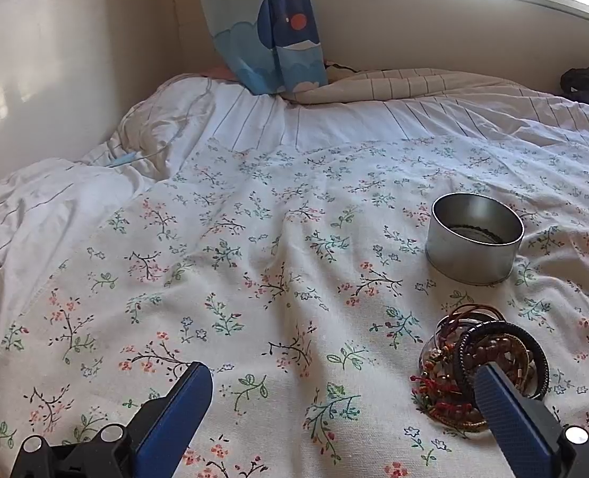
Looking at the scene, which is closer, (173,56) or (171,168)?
(171,168)

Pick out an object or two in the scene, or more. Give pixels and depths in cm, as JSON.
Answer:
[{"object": "open metal tin", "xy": [474, 246], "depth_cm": 25.7}, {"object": "bed", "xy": [291, 247], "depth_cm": 34.3}]

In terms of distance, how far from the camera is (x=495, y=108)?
702 millimetres

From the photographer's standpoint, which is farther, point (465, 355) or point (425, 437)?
point (465, 355)

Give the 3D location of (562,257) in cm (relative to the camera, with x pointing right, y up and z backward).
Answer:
(27.7, -1.2, -25.7)

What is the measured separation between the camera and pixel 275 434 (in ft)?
0.61

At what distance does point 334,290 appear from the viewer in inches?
11.51

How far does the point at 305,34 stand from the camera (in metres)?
0.90

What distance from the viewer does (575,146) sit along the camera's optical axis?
492 millimetres

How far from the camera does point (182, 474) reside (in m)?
0.15

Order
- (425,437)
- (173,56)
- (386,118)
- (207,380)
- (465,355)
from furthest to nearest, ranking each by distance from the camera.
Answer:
1. (173,56)
2. (386,118)
3. (465,355)
4. (425,437)
5. (207,380)

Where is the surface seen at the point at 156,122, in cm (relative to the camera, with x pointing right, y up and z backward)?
(-34.0, 28.6, -71.4)

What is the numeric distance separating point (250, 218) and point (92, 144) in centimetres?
62.8

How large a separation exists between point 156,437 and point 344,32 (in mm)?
1228

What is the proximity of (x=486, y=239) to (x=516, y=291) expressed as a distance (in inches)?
3.27

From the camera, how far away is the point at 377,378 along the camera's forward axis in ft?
0.66

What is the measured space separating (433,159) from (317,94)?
53.6 cm

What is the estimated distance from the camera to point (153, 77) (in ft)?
3.19
